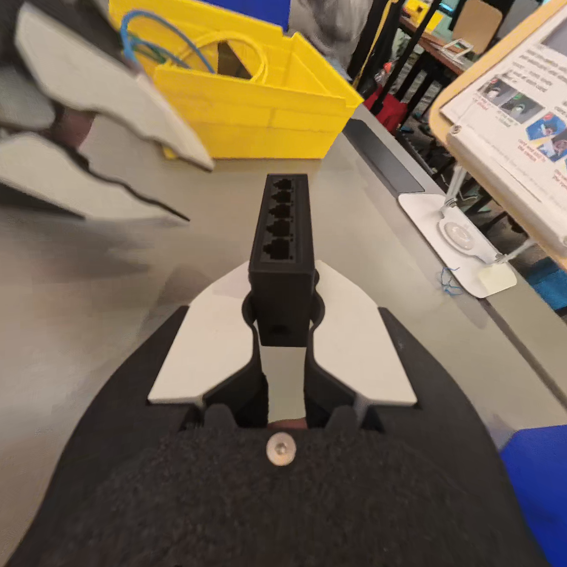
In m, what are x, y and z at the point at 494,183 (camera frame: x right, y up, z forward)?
(0.264, 0.125, 0.300)

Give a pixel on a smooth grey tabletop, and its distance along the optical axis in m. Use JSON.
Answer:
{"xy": [354, 231], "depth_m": 0.358}

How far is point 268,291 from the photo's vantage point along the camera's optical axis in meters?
0.09

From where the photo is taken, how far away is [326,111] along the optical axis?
0.34 metres

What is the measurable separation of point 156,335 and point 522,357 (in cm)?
46.6

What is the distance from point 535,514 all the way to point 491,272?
0.37 meters

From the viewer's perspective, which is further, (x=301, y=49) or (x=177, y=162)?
(x=301, y=49)

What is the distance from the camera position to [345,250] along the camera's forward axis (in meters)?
0.33

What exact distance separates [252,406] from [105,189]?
179mm

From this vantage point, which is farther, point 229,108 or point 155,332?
point 229,108

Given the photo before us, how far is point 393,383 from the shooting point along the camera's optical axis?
2.60 inches

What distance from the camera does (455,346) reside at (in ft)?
1.00

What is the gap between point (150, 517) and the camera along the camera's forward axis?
0.04 metres

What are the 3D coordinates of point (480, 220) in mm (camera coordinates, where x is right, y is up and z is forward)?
(1753, 557, 2134)

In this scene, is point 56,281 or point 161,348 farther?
point 56,281

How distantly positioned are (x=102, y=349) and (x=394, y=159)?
2.038ft

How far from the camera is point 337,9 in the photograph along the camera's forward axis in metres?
0.85

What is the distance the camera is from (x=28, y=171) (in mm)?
116
